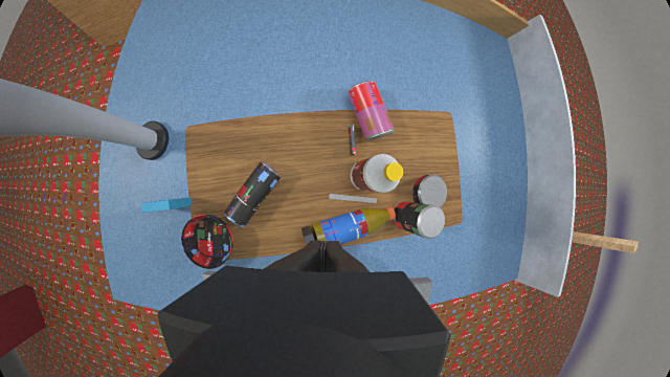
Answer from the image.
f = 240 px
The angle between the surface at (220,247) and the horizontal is 0°.
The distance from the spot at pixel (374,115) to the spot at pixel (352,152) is 0.091 meters.
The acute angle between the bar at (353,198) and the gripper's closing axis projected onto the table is 6°.
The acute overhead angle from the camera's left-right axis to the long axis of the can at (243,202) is 52°.
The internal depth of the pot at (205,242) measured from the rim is 0.046 meters.
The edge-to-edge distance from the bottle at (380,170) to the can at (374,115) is 0.038 meters.
